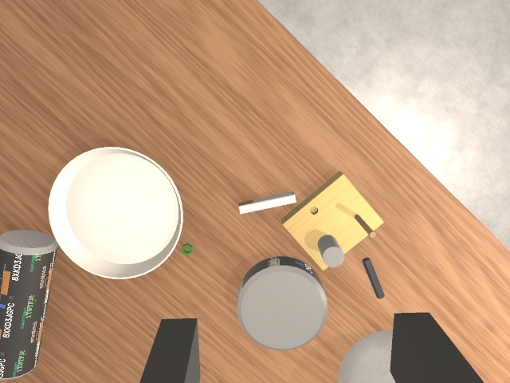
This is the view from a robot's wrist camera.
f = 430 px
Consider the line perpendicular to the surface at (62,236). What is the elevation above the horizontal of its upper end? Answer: 15 deg.
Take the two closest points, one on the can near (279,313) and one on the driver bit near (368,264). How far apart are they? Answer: 1.8 inches.
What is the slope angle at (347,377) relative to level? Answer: 89 deg.
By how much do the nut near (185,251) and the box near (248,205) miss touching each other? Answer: 2.4 inches.
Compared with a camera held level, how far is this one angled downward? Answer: 80 deg.
